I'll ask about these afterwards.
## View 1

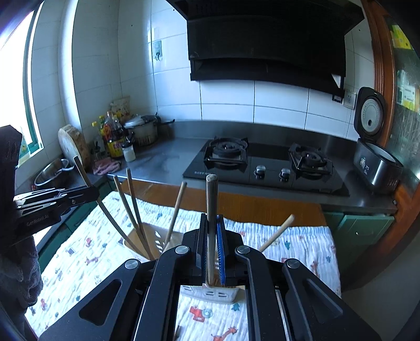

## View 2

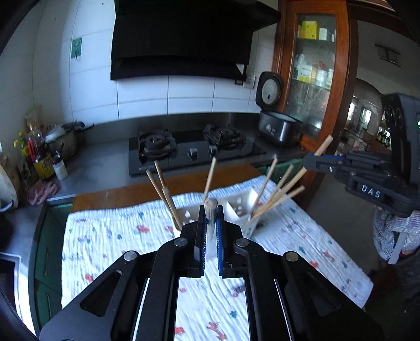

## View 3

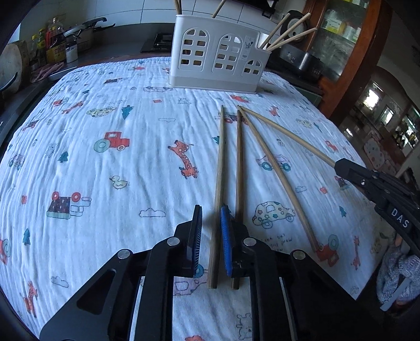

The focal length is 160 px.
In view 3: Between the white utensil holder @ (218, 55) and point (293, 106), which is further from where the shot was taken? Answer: point (293, 106)
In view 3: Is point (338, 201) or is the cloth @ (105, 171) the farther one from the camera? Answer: point (338, 201)
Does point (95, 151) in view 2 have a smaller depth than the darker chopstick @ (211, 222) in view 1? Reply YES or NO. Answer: NO
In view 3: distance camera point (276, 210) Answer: roughly 15.0 centimetres
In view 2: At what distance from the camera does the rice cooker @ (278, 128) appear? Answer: roughly 97.8 centimetres
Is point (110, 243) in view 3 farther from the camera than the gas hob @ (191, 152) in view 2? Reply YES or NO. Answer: NO
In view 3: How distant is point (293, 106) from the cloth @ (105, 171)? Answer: roughly 40.3 centimetres
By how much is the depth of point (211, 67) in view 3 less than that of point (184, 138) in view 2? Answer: 71.7 centimetres
